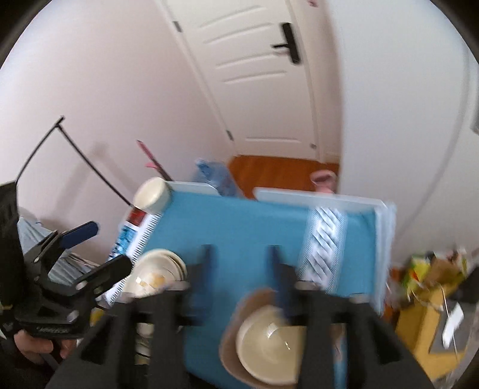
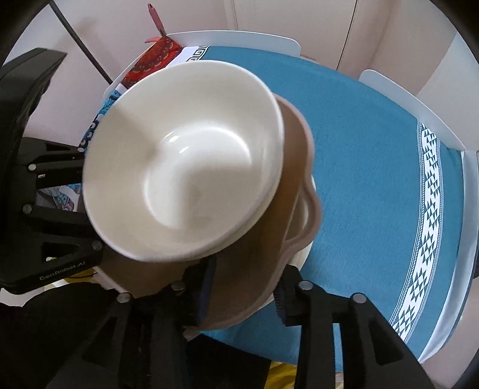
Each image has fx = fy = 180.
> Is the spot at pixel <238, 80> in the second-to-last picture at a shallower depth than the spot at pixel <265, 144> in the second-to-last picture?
Yes.
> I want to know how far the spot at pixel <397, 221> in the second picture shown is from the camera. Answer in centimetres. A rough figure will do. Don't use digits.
Sixteen centimetres.
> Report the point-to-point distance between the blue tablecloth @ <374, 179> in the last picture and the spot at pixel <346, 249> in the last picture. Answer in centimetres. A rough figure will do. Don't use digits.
Nine centimetres.
